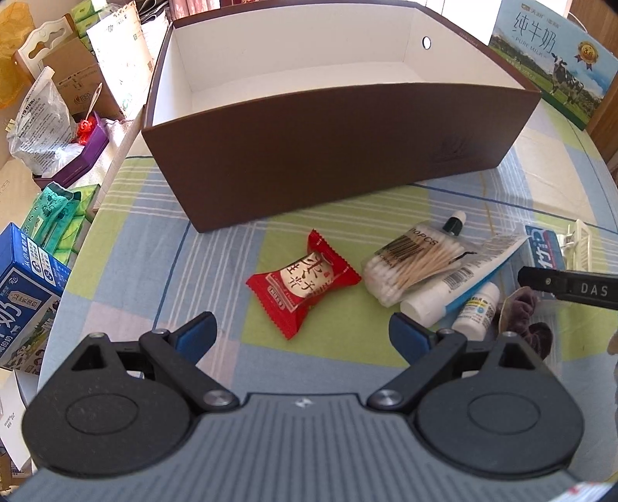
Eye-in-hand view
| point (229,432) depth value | 0.048 m. |
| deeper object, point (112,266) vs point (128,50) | Point (128,50). |
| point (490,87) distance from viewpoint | 0.166 m. |
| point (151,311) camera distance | 0.209 m. |
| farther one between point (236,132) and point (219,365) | Point (219,365). |
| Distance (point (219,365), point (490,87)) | 0.298 m. |
